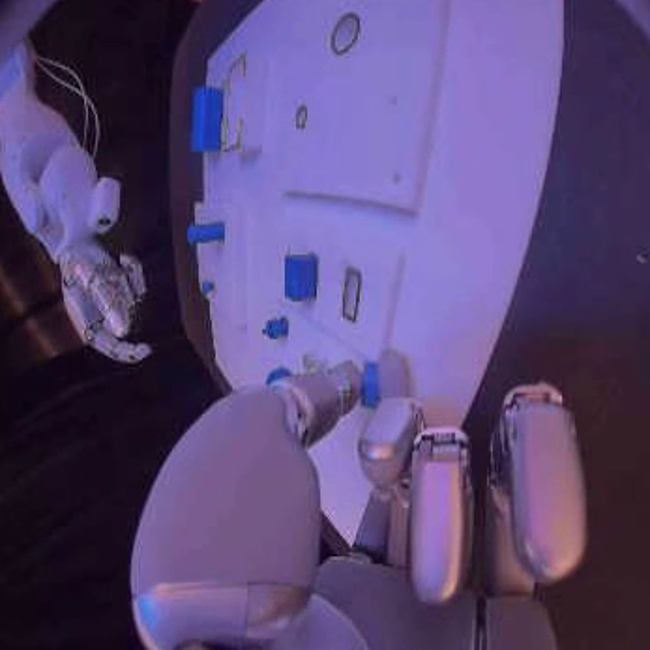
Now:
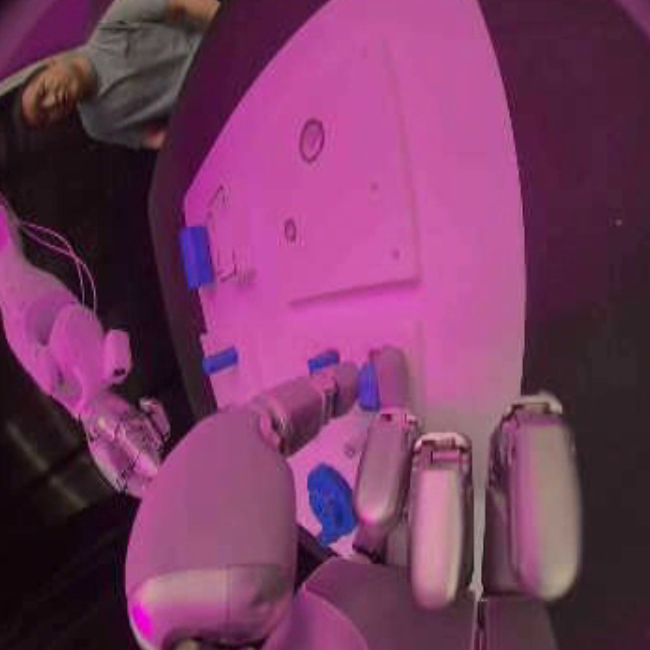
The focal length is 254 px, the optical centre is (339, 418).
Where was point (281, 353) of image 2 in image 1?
[267, 241]
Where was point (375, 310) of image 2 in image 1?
[364, 228]
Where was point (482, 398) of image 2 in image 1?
[446, 360]
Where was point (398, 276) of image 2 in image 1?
[393, 201]
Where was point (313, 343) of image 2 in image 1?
[299, 242]
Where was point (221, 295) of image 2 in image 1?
[224, 165]
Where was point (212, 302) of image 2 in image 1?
[214, 171]
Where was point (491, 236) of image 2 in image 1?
[502, 202]
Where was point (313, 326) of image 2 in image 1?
[301, 224]
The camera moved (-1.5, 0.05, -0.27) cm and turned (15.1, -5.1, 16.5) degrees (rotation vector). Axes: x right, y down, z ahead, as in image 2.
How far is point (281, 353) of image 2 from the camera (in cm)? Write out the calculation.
Same point in image 1: (267, 241)
Lens distortion: too large to triangulate
Estimated depth ≈ 21.6 cm
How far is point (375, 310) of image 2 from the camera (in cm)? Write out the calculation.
Same point in image 1: (364, 228)
Lens distortion: too large to triangulate
Estimated depth ≈ 14.3 cm
